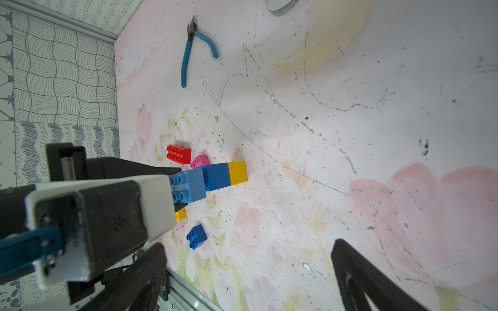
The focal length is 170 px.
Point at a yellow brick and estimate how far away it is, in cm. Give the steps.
Location: (237, 171)
Edges: (236, 162), (239, 183)
Size in the image = √((239 - 236)² + (183 - 162)²) = 21 px
Physical size ≈ 3.0 cm
Depth = focal length · physical size / size in the image = 170 · 3.0 / 21 = 24.3 cm
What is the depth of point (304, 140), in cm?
21.9
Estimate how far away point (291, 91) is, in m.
0.227
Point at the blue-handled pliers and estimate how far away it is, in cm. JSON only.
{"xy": [192, 31], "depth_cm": 34.4}
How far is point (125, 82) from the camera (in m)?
0.626
